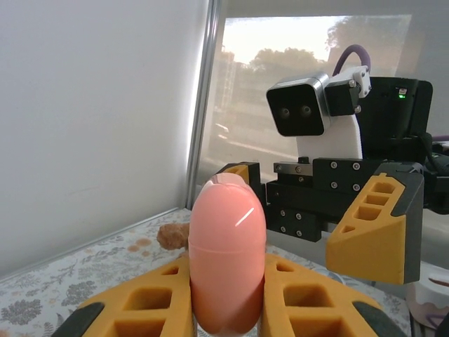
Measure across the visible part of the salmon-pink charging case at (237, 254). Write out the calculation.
True size ≈ 2.0 cm
Edges: (189, 254), (264, 254)
Apparent size = 264 − 189 = 75 px
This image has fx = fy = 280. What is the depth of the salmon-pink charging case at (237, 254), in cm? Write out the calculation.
Distance = focal length × true size / apparent size = 280 × 2.0 / 75 = 7.5 cm
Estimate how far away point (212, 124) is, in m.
1.004
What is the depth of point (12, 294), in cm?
51.0
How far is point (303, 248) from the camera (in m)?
0.895
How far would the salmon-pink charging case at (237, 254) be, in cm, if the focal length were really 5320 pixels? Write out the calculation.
Distance = focal length × true size / apparent size = 5320 × 2.0 / 75 = 141.9 cm
